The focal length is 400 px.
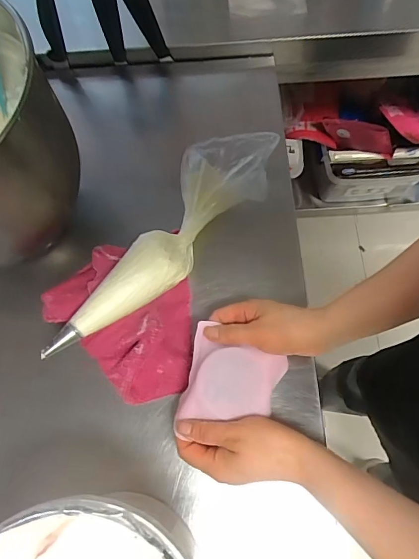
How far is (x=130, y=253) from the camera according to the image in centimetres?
41.2

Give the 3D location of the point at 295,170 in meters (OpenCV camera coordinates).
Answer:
(0.228, -0.291, 1.059)

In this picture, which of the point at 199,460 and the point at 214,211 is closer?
the point at 199,460

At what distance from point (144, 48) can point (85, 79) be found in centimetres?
10.1

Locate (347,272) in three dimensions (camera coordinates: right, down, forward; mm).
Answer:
(496, -26, 1434)

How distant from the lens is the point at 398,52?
0.585m

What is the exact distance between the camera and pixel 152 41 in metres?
0.544

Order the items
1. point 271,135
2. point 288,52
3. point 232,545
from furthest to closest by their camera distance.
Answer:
point 288,52 → point 271,135 → point 232,545

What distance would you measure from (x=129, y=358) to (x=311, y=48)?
1.640 feet

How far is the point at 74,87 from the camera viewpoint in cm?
60.2

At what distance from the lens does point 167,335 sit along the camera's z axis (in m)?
0.422

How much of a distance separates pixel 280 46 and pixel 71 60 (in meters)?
0.300

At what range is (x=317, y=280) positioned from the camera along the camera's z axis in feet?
4.781

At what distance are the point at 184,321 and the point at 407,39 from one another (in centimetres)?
51.2

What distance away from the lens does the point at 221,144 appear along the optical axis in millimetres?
464

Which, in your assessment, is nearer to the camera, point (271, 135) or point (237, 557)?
point (237, 557)

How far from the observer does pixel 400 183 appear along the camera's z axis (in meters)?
1.128

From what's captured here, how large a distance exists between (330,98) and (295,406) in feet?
2.859

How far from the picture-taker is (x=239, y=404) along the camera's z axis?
0.364 meters

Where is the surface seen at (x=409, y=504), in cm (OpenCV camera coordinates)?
(13.9, 15.6, 27.7)

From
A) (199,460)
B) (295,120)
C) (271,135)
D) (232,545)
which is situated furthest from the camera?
(295,120)

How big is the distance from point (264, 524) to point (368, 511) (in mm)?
150

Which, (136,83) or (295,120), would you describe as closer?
(136,83)
